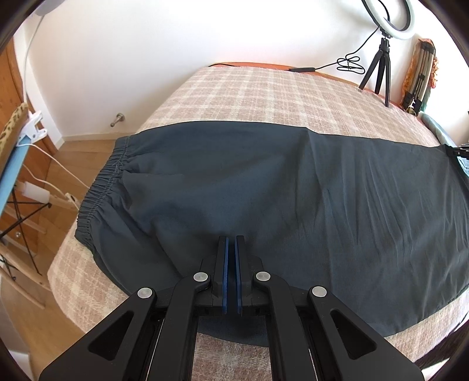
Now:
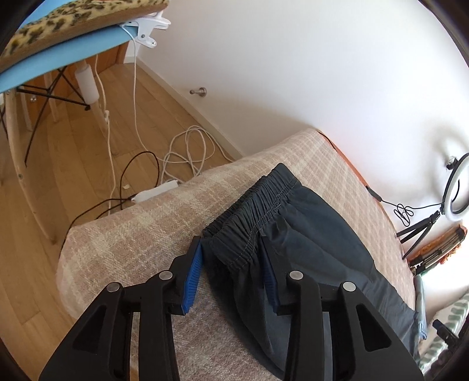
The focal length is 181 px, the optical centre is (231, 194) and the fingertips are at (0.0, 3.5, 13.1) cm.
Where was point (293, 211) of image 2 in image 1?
[134, 159]
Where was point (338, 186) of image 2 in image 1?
[231, 93]
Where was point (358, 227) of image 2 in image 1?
[274, 109]
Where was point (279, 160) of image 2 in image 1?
[144, 127]
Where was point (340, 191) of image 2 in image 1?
[236, 95]
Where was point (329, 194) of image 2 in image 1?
[213, 108]
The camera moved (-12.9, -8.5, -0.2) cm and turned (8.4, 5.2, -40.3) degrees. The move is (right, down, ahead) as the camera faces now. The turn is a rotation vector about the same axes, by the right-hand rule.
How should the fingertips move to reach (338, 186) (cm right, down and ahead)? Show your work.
Match in image 1: (231, 93)
Lens distortion: too large to triangulate
Depth ≈ 29.6 cm
Right of the camera ≈ 20.2 cm
Down from the camera ≈ -1.4 cm
Offset = (right, down, depth) − fingertips = (20.2, -1.4, 29.6) − (0.0, 3.5, 13.1) = (20.2, -4.9, 16.5) cm
Would closing now pinch that exact spot? no
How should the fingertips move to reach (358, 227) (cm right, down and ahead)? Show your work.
Match in image 1: (274, 109)
Lens distortion: too large to triangulate
Depth ≈ 25.3 cm
Right of the camera ≈ 22.1 cm
Down from the camera ≈ 5.8 cm
Offset = (right, down, depth) − fingertips = (22.1, 5.8, 25.3) − (0.0, 3.5, 13.1) = (22.1, 2.3, 12.2) cm
Would closing now pinch that exact spot? no
